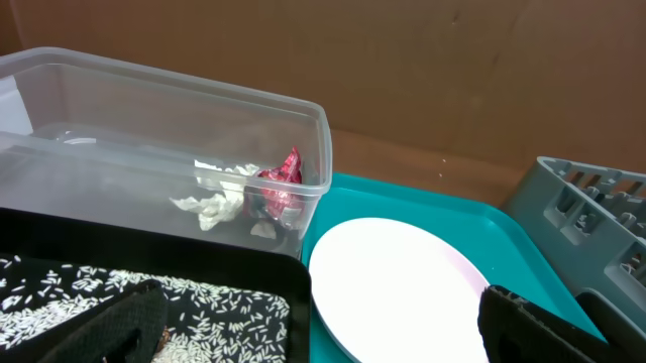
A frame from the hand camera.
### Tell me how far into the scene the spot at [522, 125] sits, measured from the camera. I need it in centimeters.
63.1 centimeters

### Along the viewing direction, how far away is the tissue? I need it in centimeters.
26.7 centimeters

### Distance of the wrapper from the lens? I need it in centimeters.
24.6 centimeters

